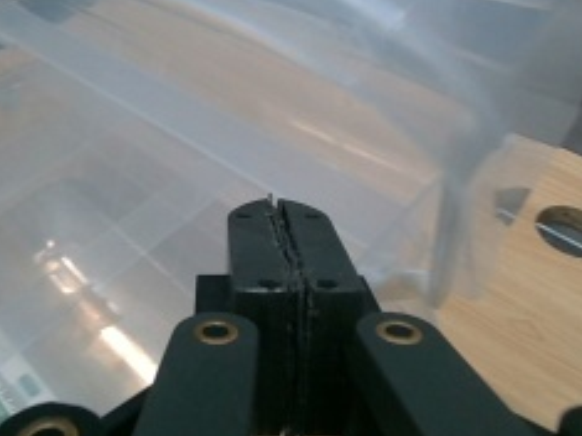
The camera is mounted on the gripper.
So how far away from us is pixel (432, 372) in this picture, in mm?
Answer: 66 millimetres.
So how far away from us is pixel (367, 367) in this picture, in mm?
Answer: 70 millimetres.
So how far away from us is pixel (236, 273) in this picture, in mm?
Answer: 86 millimetres.
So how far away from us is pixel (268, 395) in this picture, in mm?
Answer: 83 millimetres.
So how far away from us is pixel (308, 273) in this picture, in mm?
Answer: 86 millimetres.
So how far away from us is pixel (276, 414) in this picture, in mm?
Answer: 84 millimetres.
